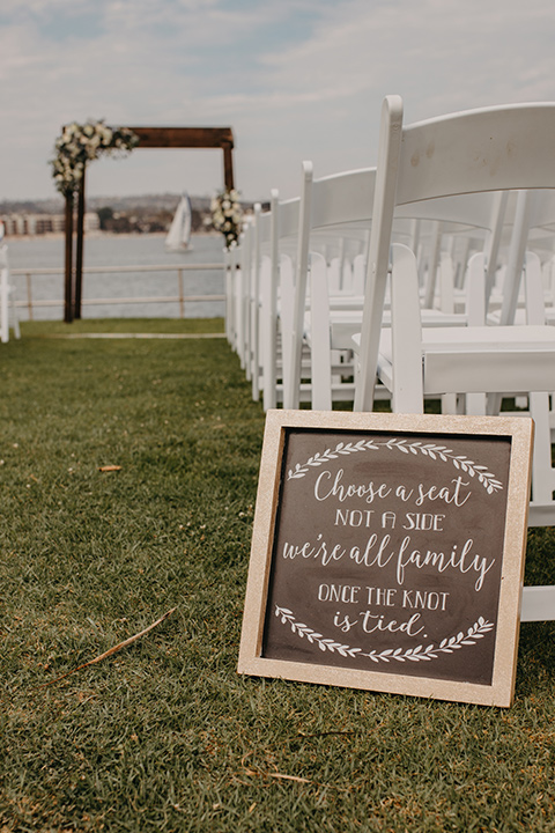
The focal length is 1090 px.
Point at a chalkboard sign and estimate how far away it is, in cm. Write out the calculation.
Location: (389, 552)
Edge pixels: (333, 684), (449, 418)
Apparent span = √((449 − 333)² + (684 − 418)²) = 290 px
Real span ≈ 40.0 cm
Depth = focal length × real span ÷ apparent span = 1090 × 40.0 ÷ 290 = 150.3 cm
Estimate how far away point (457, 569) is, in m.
1.493
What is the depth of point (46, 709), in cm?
148.5
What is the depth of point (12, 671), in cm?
151.0
